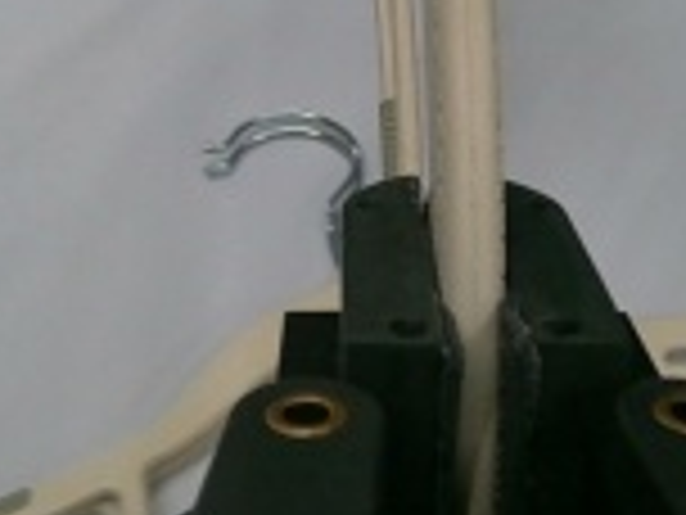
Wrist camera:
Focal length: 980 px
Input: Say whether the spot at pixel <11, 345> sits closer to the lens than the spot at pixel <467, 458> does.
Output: no
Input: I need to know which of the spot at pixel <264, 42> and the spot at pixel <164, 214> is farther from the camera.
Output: The spot at pixel <264, 42>, it's more distant.
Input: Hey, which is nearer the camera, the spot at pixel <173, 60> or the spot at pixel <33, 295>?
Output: It's the spot at pixel <33, 295>.
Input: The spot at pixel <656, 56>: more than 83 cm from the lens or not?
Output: no
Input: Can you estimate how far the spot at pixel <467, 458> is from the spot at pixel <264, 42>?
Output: Straight line: 31.2 cm.
